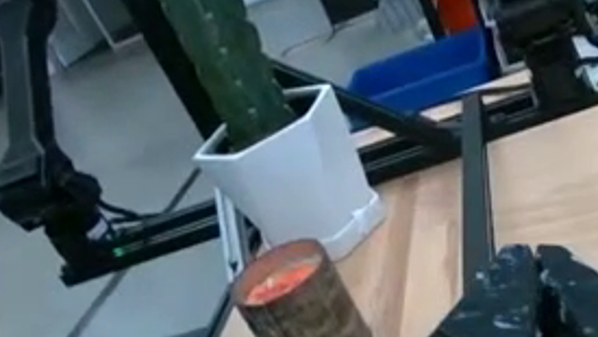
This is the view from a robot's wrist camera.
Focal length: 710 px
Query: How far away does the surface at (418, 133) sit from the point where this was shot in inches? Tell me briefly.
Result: Measured from the camera, the surface at (418, 133) is 29.7 inches away.
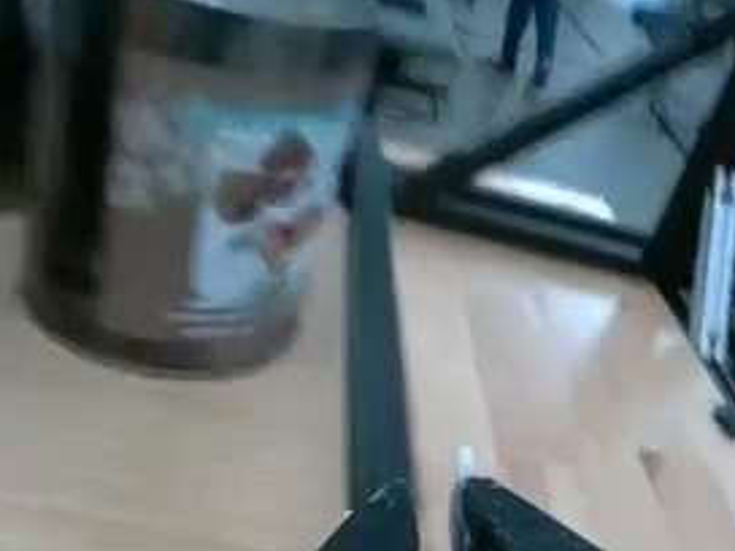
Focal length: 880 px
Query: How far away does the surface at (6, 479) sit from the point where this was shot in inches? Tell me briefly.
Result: Measured from the camera, the surface at (6, 479) is 6.6 inches away.
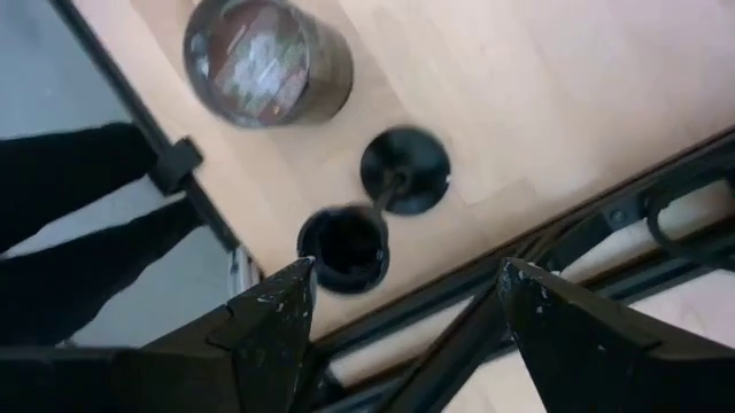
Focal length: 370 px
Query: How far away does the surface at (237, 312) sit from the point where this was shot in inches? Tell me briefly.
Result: Measured from the camera, the surface at (237, 312) is 2.8 inches away.
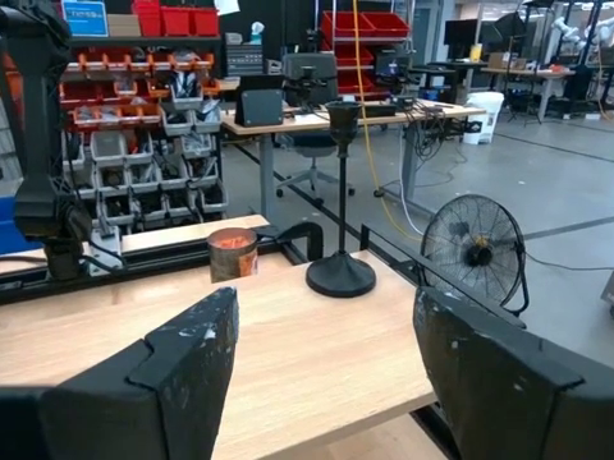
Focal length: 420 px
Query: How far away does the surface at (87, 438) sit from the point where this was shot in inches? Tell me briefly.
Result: Measured from the camera, the surface at (87, 438) is 1.6 inches away.
